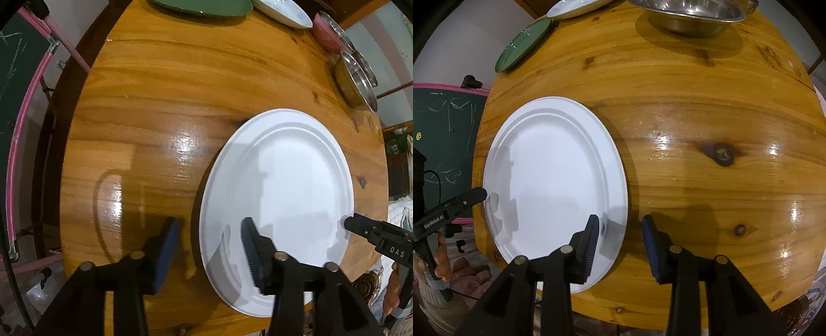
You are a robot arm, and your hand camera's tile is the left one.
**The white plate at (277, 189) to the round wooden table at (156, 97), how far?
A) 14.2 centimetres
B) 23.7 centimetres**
A)

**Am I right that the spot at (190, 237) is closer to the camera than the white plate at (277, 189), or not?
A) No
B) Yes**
B)

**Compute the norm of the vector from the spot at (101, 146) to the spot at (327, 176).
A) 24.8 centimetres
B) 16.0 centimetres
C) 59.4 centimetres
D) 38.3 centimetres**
A)

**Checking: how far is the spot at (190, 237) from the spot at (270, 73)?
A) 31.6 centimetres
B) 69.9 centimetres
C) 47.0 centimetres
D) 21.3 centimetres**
D)

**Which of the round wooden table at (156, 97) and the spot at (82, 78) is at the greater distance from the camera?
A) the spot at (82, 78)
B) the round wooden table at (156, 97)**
A)

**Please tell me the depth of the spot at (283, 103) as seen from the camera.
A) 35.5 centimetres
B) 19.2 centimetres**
B)

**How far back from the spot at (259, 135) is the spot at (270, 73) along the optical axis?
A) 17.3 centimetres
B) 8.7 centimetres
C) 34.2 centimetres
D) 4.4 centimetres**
D)

